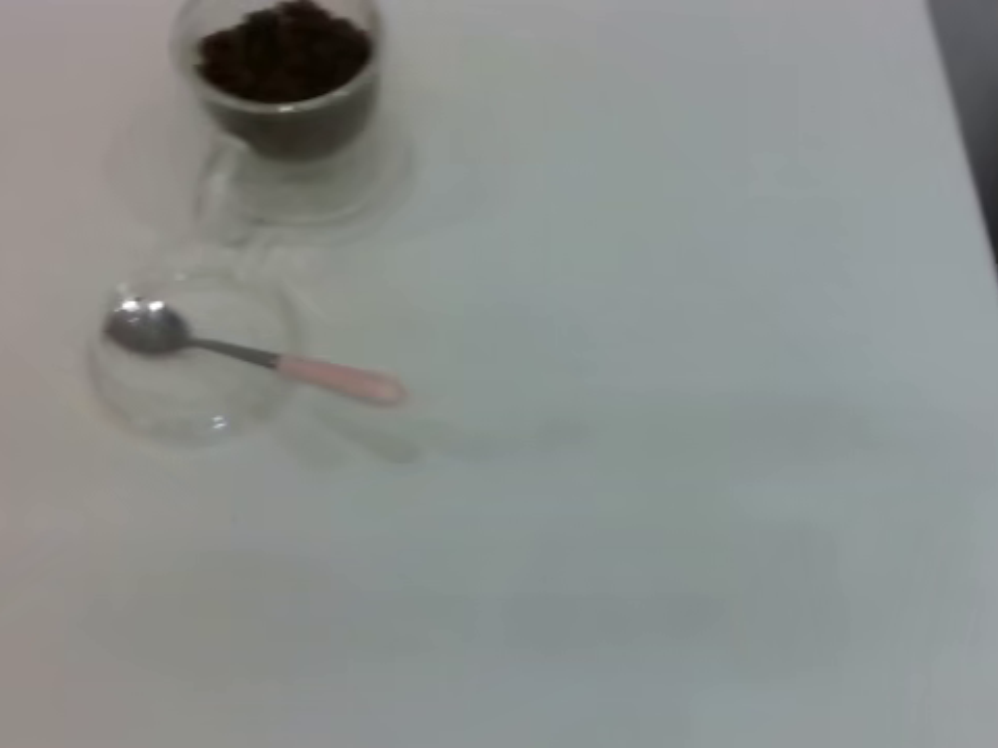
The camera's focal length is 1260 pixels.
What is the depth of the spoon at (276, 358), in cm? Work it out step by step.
True size ≈ 12.9 cm
Endpoints: (109, 317), (403, 390)
Size in pixels = √((403 − 109)² + (390 − 317)²) = 303 px
Distance = focal length × true size ÷ size in pixels = 1260 × 12.9 ÷ 303 = 53.6 cm
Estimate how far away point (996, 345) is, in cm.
55.7
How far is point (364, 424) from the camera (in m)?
0.522
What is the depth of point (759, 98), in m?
0.619
